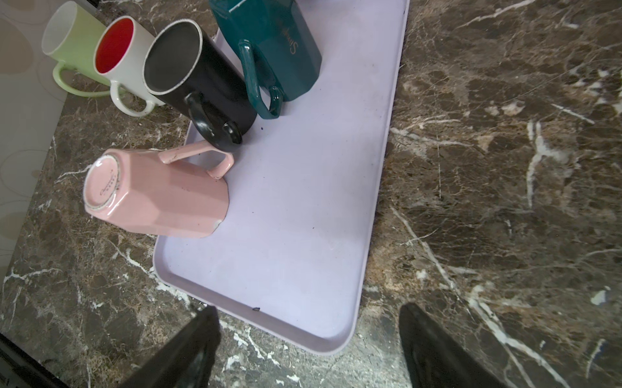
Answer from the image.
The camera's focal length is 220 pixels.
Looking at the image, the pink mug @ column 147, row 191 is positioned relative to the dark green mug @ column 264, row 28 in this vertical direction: down.
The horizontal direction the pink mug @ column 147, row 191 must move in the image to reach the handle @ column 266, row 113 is right.
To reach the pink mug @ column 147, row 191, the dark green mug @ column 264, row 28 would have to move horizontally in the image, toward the left.
